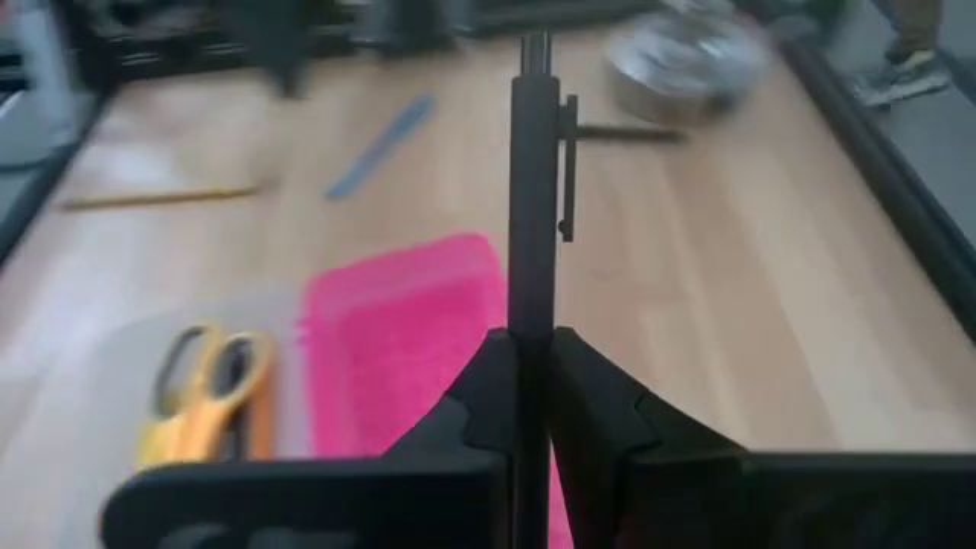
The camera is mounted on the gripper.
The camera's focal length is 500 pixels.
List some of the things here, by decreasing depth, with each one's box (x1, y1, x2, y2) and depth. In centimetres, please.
1. blue pen: [325, 93, 433, 198], 47.7 cm
2. yellow pencil: [61, 186, 261, 210], 44.6 cm
3. round metal container: [607, 9, 767, 127], 42.3 cm
4. pink plastic tray: [299, 233, 572, 547], 33.9 cm
5. orange scissors: [137, 325, 276, 470], 30.5 cm

